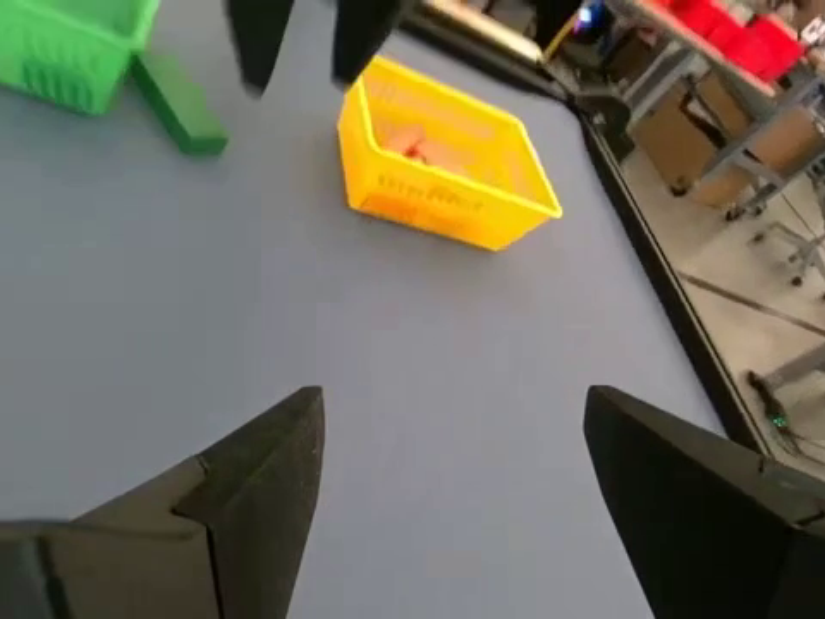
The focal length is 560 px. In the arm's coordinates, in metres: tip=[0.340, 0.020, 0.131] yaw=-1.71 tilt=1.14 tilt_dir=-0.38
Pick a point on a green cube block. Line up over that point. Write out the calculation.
Green cube block: at (171, 91)
Where the gripper would land: (256, 591)
Error right in the image ≈ -0.100 m
Error up in the image ≈ 0.250 m
Image right, in the arm's axes = (cos(yaw), sin(yaw)) = (cos(-1.71), sin(-1.71)) = (-0.139, -0.990)
Image up, in the arm's axes = (-sin(yaw), cos(yaw)) = (0.990, -0.139)
Move = error right × image right + error up × image up = -0.100 × (-0.139, -0.990) + 0.250 × (0.990, -0.139) = (0.261, 0.064) m
Goal = tip + move = (0.340, 0.020) + (0.261, 0.064) = (0.601, 0.084) m
Length of the move = √(0.261² + 0.064²) = 0.269 m
Lined up already (within 0.02 m)? 0.269 ≥ 0.02, so no
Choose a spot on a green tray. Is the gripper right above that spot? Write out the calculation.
Green tray: at (52, 49)
Where the gripper would land: (256, 591)
Error right in the image ≈ -0.149 m
Error up in the image ≈ 0.210 m
Image right, in the arm's axes = (cos(yaw), sin(yaw)) = (cos(-1.71), sin(-1.71)) = (-0.139, -0.990)
Image up, in the arm's axes = (-sin(yaw), cos(yaw)) = (0.990, -0.139)
Move = error right × image right + error up × image up = -0.149 × (-0.139, -0.990) + 0.210 × (0.990, -0.139) = (0.229, 0.118) m
Goal = tip + move = (0.340, 0.020) + (0.229, 0.118) = (0.569, 0.138) m
Length of the move = √(0.229² + 0.118²) = 0.258 m
Lined up (within 0.02 m)? 0.258 ≥ 0.02, so no
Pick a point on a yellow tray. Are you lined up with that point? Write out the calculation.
Yellow tray: at (485, 205)
Where the gripper would land: (256, 591)
Error right in the image ≈ 0.099 m
Error up in the image ≈ 0.234 m
Image right, in the arm's axes = (cos(yaw), sin(yaw)) = (cos(-1.71), sin(-1.71)) = (-0.139, -0.990)
Image up, in the arm's axes = (-sin(yaw), cos(yaw)) = (0.990, -0.139)
Move = error right × image right + error up × image up = 0.099 × (-0.139, -0.990) + 0.234 × (0.990, -0.139) = (0.218, -0.131) m
Goal = tip + move = (0.340, 0.020) + (0.218, -0.131) = (0.558, -0.111) m
Length of the move = √(0.218² + (-0.131)²) = 0.254 m
Lined up (within 0.02 m)? 0.254 ≥ 0.02, so no
